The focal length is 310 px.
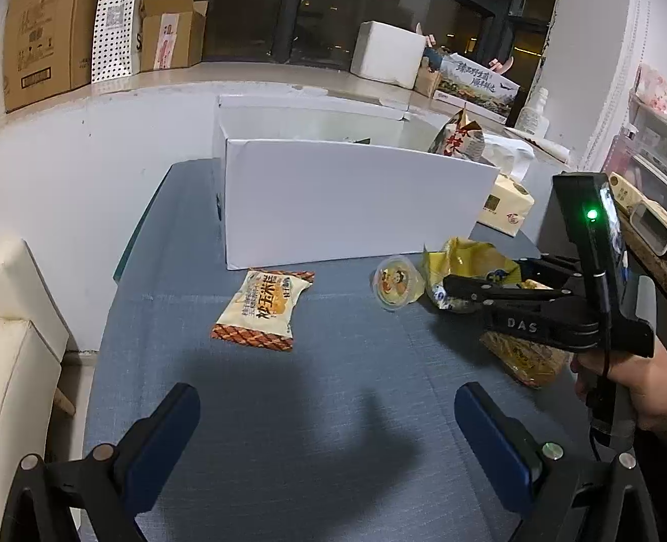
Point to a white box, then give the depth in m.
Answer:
[355, 203], 0.263 m

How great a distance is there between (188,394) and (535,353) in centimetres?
27.1

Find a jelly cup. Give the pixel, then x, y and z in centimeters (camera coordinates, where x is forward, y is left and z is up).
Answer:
(398, 284), at (26.0, -5.5, -1.1)

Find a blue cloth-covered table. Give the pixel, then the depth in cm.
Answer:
(285, 425), 17.3 cm

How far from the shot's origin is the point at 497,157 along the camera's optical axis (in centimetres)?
40.8

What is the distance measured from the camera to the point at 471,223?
342mm

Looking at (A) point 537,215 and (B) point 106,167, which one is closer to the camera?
(B) point 106,167

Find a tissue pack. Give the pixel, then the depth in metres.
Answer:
(507, 206), 0.416 metres

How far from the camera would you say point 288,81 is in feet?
1.438

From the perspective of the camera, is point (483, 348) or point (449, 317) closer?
point (483, 348)

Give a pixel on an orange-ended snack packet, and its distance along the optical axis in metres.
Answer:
(262, 309), 0.216 metres

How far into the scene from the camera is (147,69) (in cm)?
53.0

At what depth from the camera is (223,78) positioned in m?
0.405

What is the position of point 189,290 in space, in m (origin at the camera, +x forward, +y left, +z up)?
(0.238, 0.119, -0.015)

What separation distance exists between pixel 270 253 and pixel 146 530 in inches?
9.19

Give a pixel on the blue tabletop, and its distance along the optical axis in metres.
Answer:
[285,450], 0.160 metres

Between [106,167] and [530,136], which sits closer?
[106,167]

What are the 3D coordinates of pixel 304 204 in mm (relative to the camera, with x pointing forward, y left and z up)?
(246, 23, 54)

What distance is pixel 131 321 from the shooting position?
7.96 inches

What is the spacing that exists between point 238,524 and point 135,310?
17.6 cm

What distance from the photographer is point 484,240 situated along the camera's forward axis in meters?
0.409

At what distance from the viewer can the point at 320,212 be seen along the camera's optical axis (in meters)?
0.257

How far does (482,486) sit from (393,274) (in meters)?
0.186
